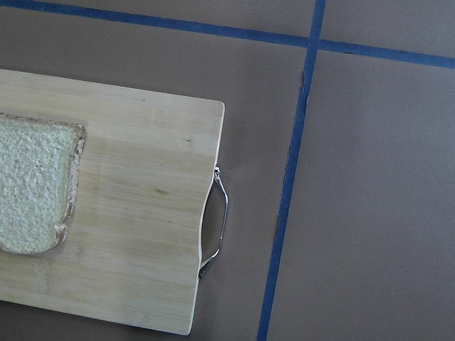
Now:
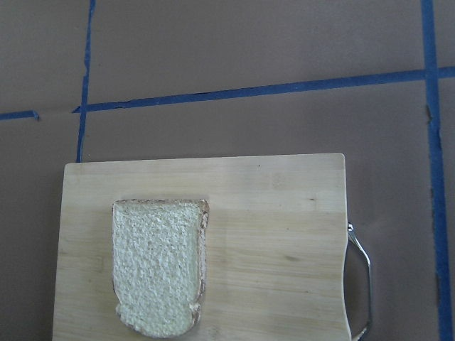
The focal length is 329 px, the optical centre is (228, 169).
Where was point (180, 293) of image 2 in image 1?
[46, 214]
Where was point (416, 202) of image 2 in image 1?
[275, 156]
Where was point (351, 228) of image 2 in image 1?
[218, 171]
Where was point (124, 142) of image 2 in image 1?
out of view
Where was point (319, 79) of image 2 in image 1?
[216, 24]
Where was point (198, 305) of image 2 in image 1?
[65, 226]
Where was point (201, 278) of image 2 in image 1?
[70, 202]
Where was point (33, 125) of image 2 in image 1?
out of view
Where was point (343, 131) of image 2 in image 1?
[228, 80]
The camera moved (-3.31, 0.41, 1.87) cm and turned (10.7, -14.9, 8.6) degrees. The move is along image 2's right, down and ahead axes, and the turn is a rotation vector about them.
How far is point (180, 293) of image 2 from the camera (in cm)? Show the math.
Same point in image 1: (46, 214)
Lens distortion: small
With the camera's turn undone = (46, 214) rotated by (-10.7, 14.9, -8.6) degrees = (152, 291)
Parallax in x = 152 - 180 = -28 px
Pixels from centre = 152 - 228 = -76 px
Depth = (focal length · move right - pixels from centre · move ahead) / parallax = (329 · (-3.31) - (-76) · 1.87) / (-28) = (-1088.99 - (-142.12)) / (-28) = -946.87 / (-28) = 33.8 cm
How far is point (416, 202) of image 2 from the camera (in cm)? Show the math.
Same point in image 1: (275, 156)
Lens distortion: small
With the camera's turn undone = (275, 156) rotated by (-10.7, 14.9, -8.6) degrees = (371, 205)
Parallax in x = 371 - 416 = -45 px
Pixels from centre = 371 - 228 = 143 px
Depth = (focal length · move right - pixels from centre · move ahead) / parallax = (329 · (-3.31) - 143 · 1.87) / (-45) = (-1088.99 - 267.41) / (-45) = -1356.4 / (-45) = 30.1 cm
